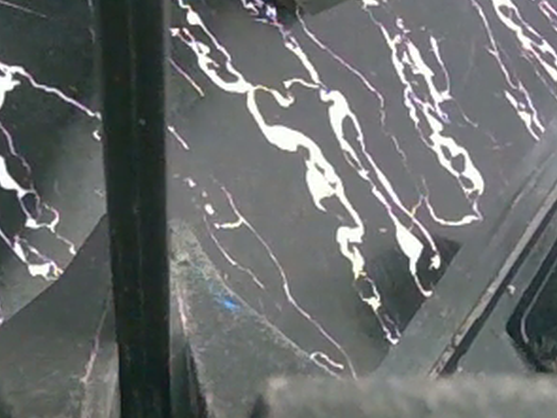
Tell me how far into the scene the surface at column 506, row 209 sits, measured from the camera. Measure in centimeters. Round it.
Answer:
about 50cm
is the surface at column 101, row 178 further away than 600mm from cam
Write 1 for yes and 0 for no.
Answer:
0
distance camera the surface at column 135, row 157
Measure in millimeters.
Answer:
about 69mm
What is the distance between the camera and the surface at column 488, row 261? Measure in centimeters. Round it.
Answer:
about 47cm
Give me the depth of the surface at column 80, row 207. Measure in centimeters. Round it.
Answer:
about 30cm
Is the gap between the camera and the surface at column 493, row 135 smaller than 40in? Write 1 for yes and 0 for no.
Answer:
1
